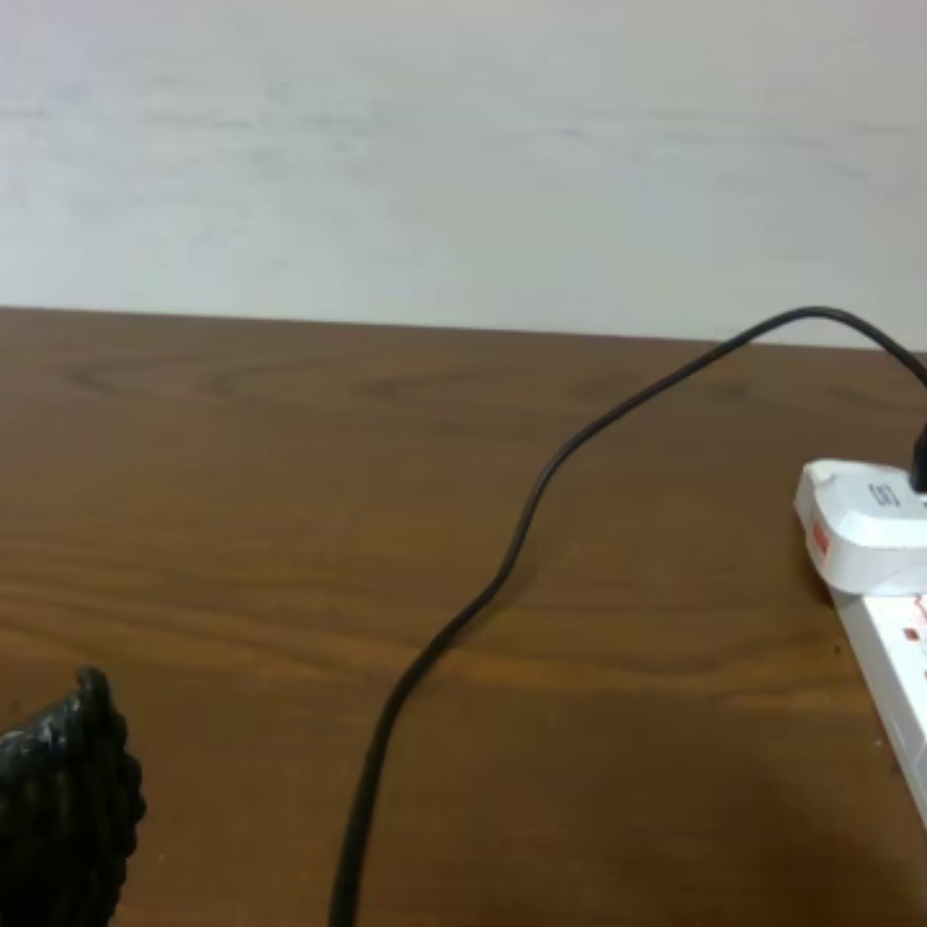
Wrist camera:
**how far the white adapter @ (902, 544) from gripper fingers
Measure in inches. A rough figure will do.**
10

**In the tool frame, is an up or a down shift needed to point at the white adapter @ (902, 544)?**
down

